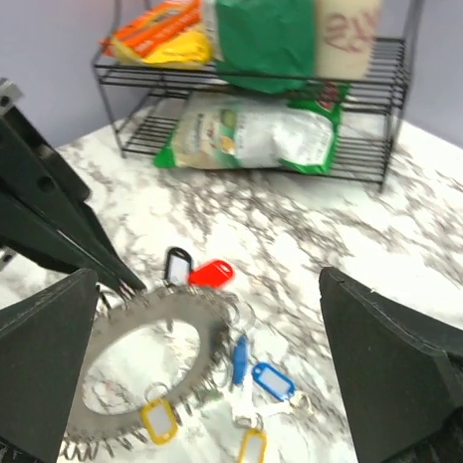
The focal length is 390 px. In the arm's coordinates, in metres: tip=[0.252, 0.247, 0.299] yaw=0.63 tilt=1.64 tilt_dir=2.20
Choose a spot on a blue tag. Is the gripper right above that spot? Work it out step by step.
Blue tag: at (266, 375)
Going straight down, the gripper lands: below the image
Gap right in the image: about 0.028 m
Gap up in the image: about 0.080 m
Image right, in the arm's axes = (cos(yaw), sin(yaw)) = (cos(0.63), sin(0.63)) = (0.808, 0.589)
Image up, in the arm's axes = (-sin(yaw), cos(yaw)) = (-0.589, 0.808)
Move = gap right * image right + gap up * image up = 0.028 * (0.808, 0.589) + 0.080 * (-0.589, 0.808) = (-0.024, 0.081) m
Goal = tip + move = (0.252, 0.247) + (-0.024, 0.081) = (0.228, 0.328) m
Length of the move = sqrt((-0.024)^2 + 0.081^2) = 0.084 m
Lined up (within 0.02 m)? 0.084 >= 0.02, so no
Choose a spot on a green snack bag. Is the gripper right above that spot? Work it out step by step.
Green snack bag: at (257, 25)
Going straight down, the gripper lands: below the image
Gap right in the image: about 0.046 m
Gap up in the image: about 0.394 m
Image right, in the arm's axes = (cos(yaw), sin(yaw)) = (cos(0.63), sin(0.63)) = (0.808, 0.589)
Image up, in the arm's axes = (-sin(yaw), cos(yaw)) = (-0.589, 0.808)
Move = gap right * image right + gap up * image up = 0.046 * (0.808, 0.589) + 0.394 * (-0.589, 0.808) = (-0.195, 0.345) m
Goal = tip + move = (0.252, 0.247) + (-0.195, 0.345) = (0.057, 0.592) m
Length of the move = sqrt((-0.195)^2 + 0.345^2) = 0.396 m
Lined up (within 0.02 m)? 0.396 >= 0.02, so no
